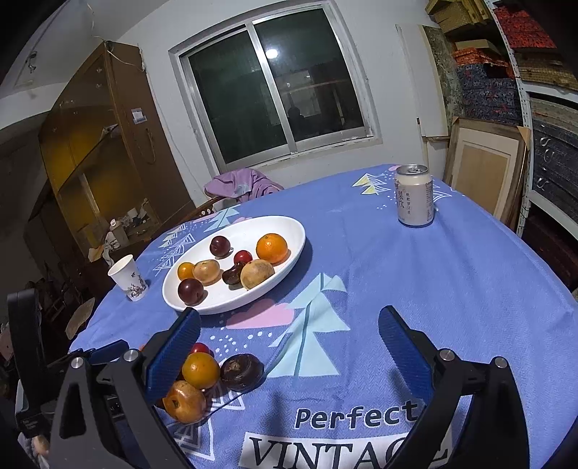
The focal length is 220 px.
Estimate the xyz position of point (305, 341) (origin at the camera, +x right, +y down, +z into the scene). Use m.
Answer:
(0.015, 0.098, 0.212)

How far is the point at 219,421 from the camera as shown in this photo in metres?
0.15

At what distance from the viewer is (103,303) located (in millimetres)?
404

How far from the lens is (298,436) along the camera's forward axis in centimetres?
13.0

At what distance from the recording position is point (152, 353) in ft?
0.22

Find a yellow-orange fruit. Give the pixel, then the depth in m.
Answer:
(201, 370), 0.163 m

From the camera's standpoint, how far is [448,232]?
27.2 centimetres

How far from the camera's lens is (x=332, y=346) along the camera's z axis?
201 mm

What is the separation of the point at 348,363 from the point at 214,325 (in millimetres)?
181

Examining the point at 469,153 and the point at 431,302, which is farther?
the point at 469,153

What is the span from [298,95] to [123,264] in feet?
4.64

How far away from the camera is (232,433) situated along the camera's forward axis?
0.14m

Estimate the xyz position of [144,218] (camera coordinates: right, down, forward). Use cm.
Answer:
(-111.5, -21.1, 142.5)

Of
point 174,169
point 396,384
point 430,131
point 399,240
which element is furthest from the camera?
point 174,169

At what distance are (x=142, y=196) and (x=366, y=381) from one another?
5.975ft

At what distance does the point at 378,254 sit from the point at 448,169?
1.36m

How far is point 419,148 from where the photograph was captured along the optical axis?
1.21 m

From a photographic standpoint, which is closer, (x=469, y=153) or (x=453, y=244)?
(x=453, y=244)

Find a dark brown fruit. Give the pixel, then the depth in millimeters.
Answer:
(241,372), 179 millimeters
